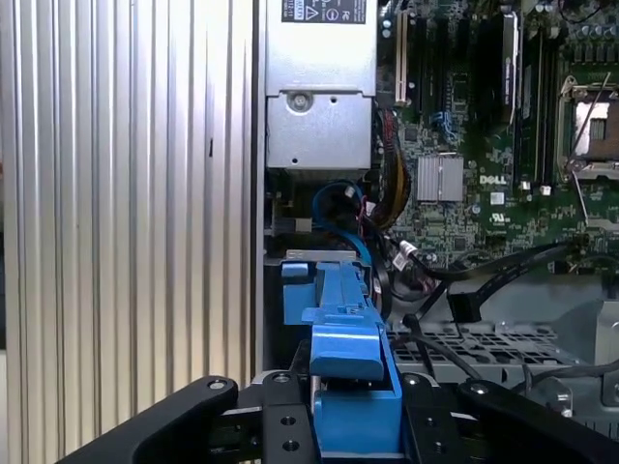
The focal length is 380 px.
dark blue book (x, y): no dark blue book visible
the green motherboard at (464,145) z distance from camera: 369 millimeters
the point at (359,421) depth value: 104 millimeters
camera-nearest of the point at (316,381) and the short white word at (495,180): the point at (316,381)
